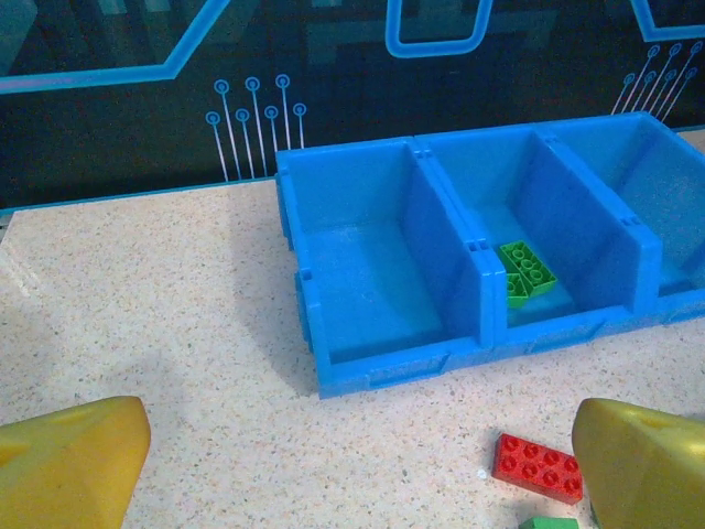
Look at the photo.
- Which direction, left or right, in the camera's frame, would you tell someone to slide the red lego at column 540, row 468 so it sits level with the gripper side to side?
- left
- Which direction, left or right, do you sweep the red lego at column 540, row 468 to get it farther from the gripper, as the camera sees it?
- right
